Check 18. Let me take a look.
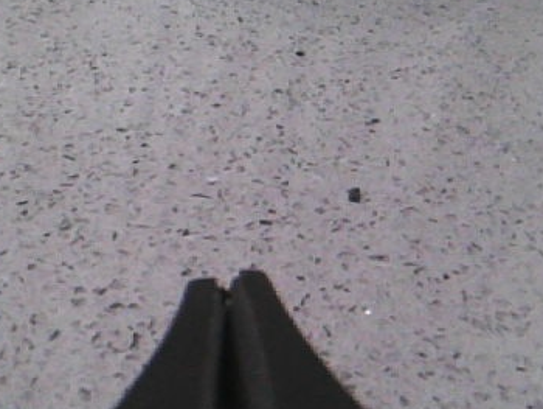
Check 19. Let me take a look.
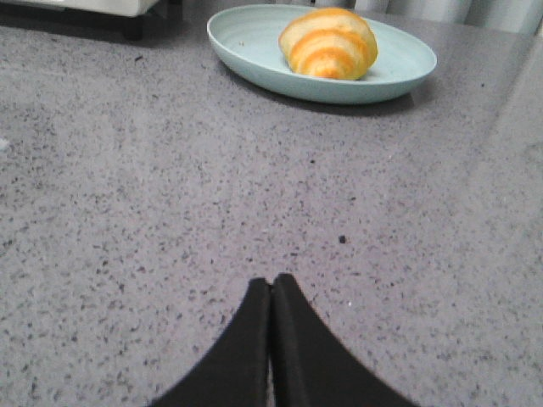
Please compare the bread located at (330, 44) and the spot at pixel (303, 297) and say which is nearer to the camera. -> spot at pixel (303, 297)
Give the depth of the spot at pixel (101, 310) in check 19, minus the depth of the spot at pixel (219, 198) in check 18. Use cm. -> -3.9
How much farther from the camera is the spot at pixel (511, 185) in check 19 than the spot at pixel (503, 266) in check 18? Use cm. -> 6.8
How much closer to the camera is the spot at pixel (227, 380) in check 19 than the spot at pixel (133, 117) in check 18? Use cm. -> 14.5
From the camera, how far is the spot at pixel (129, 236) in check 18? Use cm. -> 18.0
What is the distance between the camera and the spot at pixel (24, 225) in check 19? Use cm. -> 18.3
